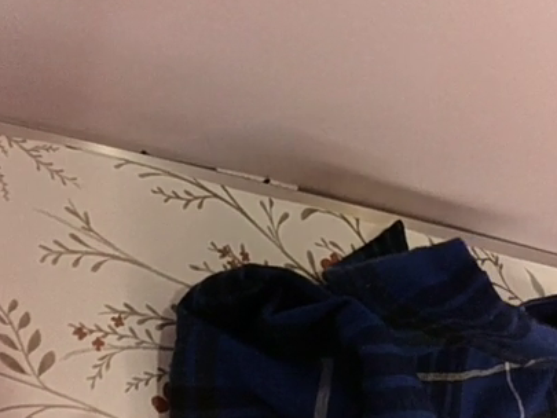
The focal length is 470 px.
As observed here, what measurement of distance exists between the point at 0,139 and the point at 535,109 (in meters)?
0.209

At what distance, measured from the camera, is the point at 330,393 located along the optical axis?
162 millimetres

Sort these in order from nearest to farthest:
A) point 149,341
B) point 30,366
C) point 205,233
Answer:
point 30,366 → point 149,341 → point 205,233

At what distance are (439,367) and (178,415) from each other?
118 millimetres

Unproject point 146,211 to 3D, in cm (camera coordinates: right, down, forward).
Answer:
(-5.0, 0.1, 17.2)

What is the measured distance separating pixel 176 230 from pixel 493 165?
15.1 centimetres

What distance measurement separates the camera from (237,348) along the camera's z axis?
6.27 inches

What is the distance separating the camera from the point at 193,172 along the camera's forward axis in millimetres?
189

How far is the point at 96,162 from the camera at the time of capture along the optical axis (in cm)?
16.8

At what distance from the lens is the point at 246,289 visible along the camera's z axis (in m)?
0.157

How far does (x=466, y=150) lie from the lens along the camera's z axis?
19.9 cm

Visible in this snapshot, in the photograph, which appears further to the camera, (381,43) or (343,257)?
(343,257)

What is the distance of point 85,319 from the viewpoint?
0.477 feet

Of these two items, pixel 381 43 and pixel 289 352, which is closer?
pixel 381 43

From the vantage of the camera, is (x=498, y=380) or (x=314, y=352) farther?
(x=498, y=380)

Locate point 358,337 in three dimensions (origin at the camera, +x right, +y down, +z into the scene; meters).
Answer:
(0.025, 0.042, 0.146)

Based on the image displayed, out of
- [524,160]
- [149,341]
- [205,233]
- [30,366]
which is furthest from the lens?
[524,160]

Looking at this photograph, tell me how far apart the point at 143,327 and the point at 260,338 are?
41 mm

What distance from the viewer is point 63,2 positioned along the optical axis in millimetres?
118

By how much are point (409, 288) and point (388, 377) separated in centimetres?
3.3

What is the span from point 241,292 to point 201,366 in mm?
30

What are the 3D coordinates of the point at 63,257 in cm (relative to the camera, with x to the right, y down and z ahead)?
(-7.4, 1.6, 14.9)

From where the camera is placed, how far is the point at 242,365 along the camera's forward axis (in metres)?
0.158
